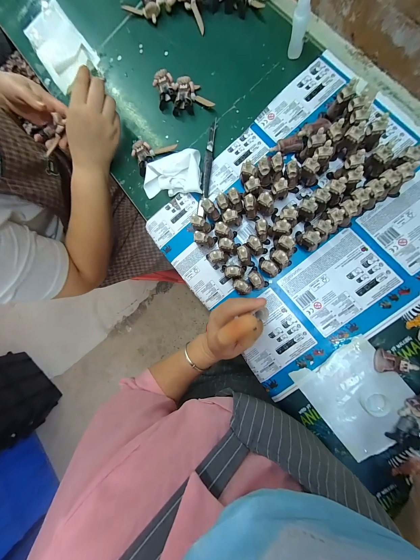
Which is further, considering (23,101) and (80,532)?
(23,101)

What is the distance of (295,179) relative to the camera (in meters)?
0.30

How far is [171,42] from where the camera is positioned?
375 mm

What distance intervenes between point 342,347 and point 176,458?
26.0 cm

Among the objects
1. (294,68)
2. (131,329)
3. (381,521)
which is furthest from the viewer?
(131,329)

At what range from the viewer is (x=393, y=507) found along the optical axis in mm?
269

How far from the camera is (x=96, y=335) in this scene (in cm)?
119.9

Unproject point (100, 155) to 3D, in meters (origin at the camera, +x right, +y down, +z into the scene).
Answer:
(-0.191, -0.218, 0.346)

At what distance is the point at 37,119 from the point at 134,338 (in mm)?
1005

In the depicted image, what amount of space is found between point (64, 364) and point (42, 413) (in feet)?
0.96

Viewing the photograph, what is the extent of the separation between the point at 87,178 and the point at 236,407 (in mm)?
437

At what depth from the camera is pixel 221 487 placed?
0.544 ft

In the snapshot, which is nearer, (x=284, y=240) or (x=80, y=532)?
(x=80, y=532)

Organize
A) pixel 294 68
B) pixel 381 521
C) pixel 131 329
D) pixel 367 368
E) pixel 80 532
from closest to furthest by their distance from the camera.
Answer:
pixel 80 532 < pixel 381 521 < pixel 367 368 < pixel 294 68 < pixel 131 329

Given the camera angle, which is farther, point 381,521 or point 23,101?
point 23,101

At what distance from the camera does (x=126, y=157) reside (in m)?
0.38

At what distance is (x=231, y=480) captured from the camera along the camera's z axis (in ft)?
0.56

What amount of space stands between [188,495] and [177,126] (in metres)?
0.50

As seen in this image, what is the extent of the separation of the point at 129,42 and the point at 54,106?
0.20 metres

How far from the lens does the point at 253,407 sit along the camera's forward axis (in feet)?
0.83

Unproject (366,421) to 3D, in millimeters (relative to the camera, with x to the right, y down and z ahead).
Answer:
(222, 201, 280)

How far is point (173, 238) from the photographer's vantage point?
0.36 metres

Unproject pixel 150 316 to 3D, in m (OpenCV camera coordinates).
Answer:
(-0.340, 0.208, 1.119)
